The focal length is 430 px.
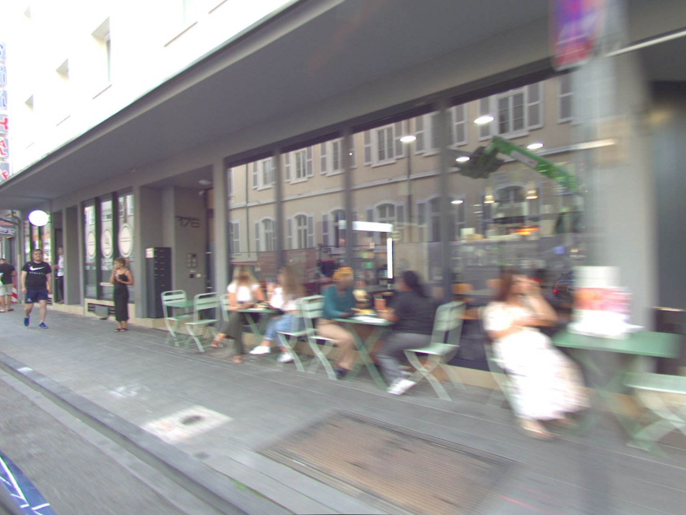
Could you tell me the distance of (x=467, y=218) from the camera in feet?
55.2

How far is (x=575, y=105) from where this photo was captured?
193 centimetres

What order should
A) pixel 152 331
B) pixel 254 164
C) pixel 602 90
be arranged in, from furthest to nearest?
pixel 152 331 > pixel 254 164 > pixel 602 90

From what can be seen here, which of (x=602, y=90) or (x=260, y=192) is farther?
(x=260, y=192)

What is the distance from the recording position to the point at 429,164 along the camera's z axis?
17.9 meters

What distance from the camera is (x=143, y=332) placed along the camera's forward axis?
29.5 feet

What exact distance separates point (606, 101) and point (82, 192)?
1321 cm

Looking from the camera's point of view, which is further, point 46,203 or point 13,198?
point 46,203

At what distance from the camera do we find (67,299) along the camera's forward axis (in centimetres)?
1304

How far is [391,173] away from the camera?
19.3 meters

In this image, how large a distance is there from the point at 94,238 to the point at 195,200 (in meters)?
3.53

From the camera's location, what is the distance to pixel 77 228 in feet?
43.5

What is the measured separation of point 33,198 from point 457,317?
47.5 ft

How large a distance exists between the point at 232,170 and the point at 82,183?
633 cm

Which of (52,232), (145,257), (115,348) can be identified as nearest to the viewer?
(145,257)

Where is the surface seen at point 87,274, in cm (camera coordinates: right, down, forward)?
(-727, 46, 1222)

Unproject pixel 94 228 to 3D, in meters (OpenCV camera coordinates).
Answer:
(-6.52, -0.74, 11.30)

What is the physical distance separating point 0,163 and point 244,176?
14822 millimetres

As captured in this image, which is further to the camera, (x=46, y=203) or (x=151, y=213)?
(x=46, y=203)

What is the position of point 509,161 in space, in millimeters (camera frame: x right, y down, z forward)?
(6129, -3436, 15647)

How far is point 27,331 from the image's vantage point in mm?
9774

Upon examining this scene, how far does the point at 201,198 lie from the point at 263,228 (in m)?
3.01

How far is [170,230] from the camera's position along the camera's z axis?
9.73 meters
